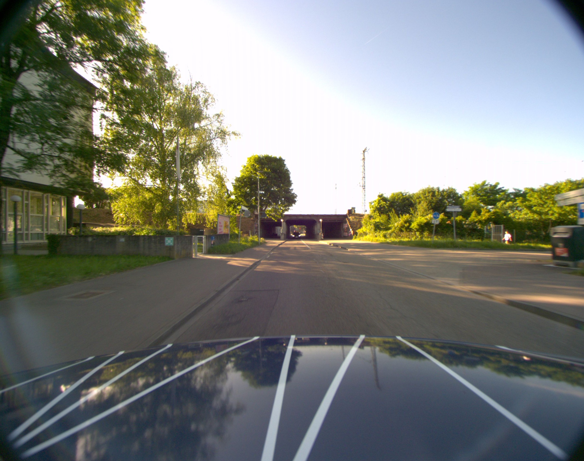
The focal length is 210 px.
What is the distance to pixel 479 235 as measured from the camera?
74.6 ft

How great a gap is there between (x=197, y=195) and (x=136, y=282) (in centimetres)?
1810

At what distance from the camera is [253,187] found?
24957 millimetres

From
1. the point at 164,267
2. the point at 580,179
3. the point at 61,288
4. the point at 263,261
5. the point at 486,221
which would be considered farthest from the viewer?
the point at 580,179

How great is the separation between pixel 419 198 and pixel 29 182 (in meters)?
49.2

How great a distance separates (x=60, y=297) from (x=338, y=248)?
64.2 feet

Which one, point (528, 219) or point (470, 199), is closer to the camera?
point (528, 219)

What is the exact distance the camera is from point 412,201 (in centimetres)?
3981

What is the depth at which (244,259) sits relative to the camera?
12491 mm

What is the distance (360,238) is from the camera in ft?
120

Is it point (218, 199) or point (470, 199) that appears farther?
point (470, 199)

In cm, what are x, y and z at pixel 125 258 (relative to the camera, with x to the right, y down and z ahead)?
(-824, 125, 1008)

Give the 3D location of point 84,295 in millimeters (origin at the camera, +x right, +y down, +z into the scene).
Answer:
(-5175, 1564, 5086)

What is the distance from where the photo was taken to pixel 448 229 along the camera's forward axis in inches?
968

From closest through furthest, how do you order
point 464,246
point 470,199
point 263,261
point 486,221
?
point 263,261
point 464,246
point 486,221
point 470,199

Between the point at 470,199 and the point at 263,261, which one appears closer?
the point at 263,261

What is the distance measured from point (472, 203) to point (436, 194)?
10540 mm

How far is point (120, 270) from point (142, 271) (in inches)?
26.5

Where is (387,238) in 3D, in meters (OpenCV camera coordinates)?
(13.77, 0.82, 30.00)

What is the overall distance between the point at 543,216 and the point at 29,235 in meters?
46.6

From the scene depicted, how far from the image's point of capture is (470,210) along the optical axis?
131 ft

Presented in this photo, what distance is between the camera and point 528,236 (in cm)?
2169

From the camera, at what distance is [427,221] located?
82.8 ft
